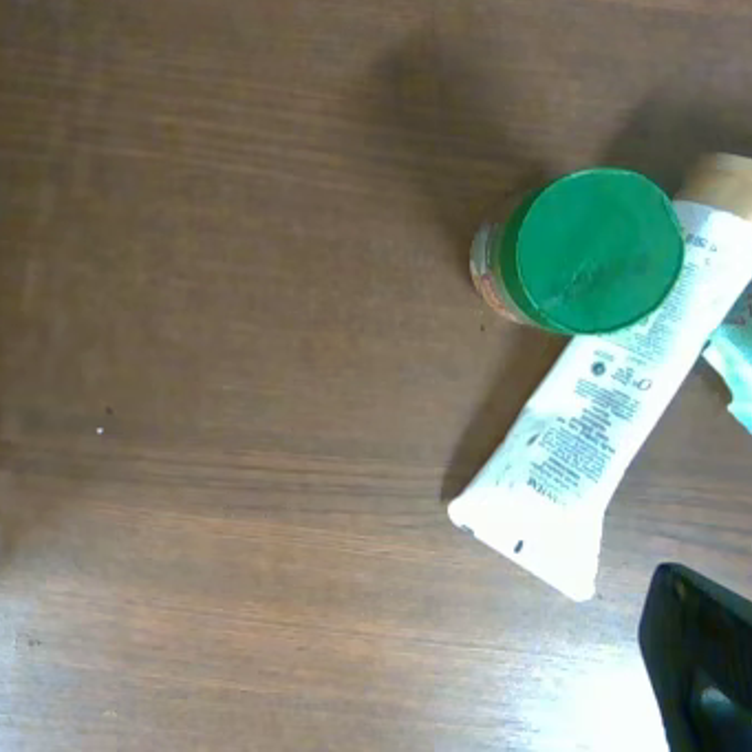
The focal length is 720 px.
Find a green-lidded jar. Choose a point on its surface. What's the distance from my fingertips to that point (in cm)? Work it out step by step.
Where the fingertips would meet: at (290, 610), depth: about 9.5 cm
Green-lidded jar: at (574, 263), depth: about 27.8 cm
Ahead = object depth - fingertip depth = 27.8 - 9.5 = 18.3 cm
Right of the fingertips: about 10.9 cm
Down from the fingertips: about -7.0 cm
Distance = sqrt(ahead^2 + right^2 + down^2) = sqrt(18.3^2 + 10.9^2 + (-7.0)^2) = 22.4 cm
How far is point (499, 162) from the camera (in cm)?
35.6
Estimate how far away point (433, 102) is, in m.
0.354
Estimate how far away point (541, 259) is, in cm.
27.8
